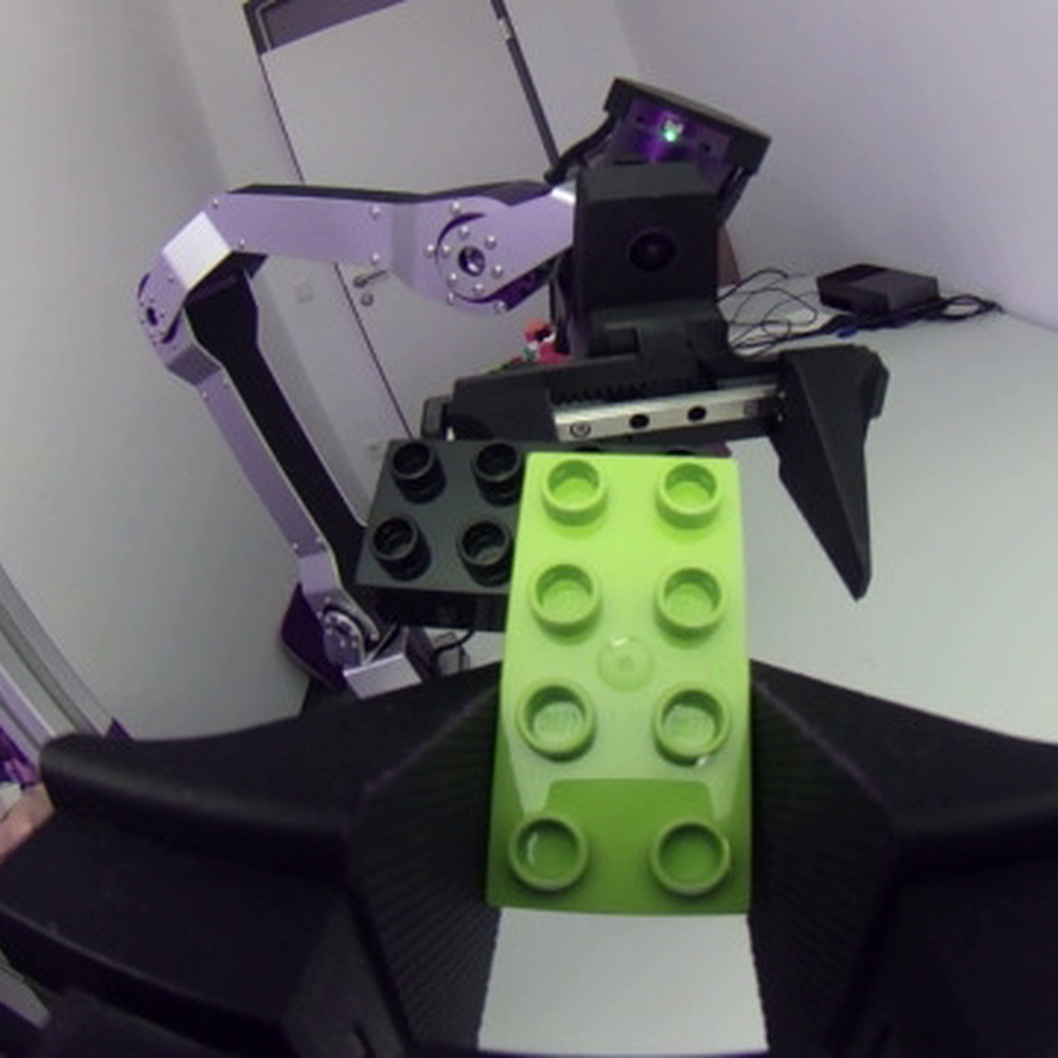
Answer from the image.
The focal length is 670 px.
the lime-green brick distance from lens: 8.6cm
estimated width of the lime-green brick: 3.4cm
